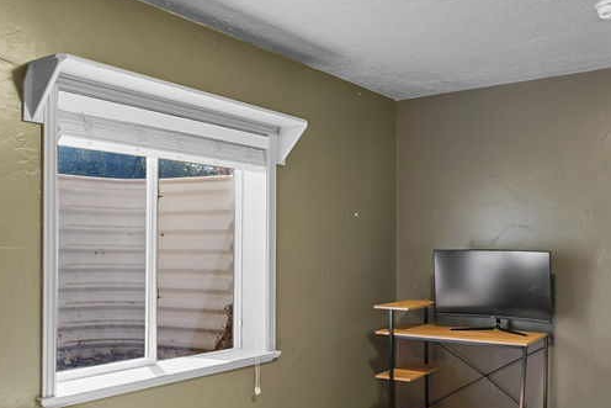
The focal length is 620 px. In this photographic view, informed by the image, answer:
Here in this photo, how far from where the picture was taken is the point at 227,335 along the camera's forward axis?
358 centimetres

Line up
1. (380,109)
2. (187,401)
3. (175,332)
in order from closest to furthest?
(187,401) → (175,332) → (380,109)

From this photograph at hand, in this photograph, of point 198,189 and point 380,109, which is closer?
point 198,189

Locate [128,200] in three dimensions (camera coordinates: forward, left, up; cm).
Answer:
(333, 92, 1)

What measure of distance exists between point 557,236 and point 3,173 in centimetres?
311

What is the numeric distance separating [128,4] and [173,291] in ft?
5.08

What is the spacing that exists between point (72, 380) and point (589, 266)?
9.82ft

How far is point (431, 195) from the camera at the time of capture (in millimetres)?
4380

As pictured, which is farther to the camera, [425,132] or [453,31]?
[425,132]

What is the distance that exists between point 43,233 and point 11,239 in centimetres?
12

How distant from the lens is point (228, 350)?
348 cm

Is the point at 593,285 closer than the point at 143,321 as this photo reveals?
No

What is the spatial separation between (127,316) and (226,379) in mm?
635

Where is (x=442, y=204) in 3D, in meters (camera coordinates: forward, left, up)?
(4.33, -0.98, -0.01)

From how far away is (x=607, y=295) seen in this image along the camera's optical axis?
364 centimetres

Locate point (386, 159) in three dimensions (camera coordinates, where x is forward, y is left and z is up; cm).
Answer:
(444, -58, 31)

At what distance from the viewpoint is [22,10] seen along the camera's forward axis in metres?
2.47

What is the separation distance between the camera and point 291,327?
11.6ft

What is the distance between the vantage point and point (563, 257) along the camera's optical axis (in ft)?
12.5

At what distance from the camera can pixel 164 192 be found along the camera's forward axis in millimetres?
3493

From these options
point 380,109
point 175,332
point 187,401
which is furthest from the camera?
point 380,109

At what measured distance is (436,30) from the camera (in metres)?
3.18

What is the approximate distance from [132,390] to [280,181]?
1.41 metres
